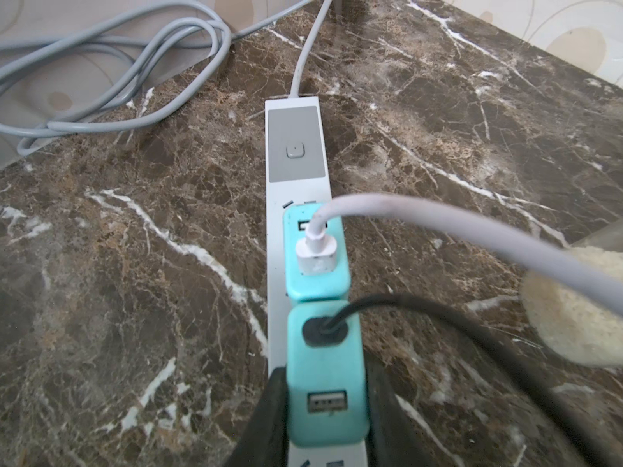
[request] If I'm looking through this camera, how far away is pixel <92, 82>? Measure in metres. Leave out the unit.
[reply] 0.30
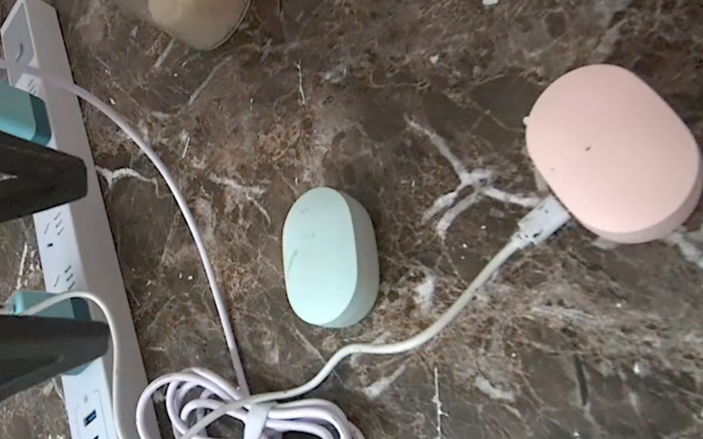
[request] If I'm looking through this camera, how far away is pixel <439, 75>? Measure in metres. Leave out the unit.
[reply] 0.29
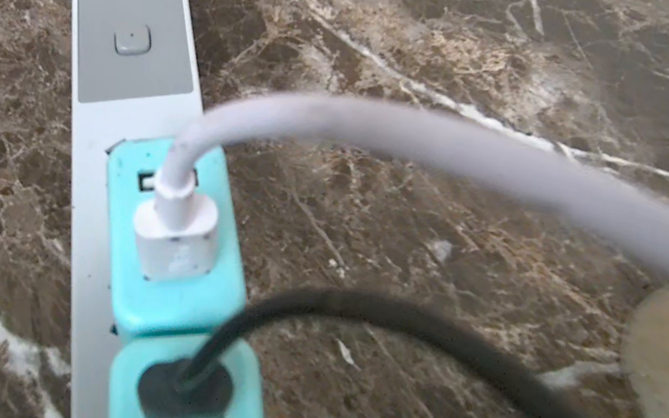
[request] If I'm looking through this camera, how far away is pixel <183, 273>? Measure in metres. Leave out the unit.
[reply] 0.10
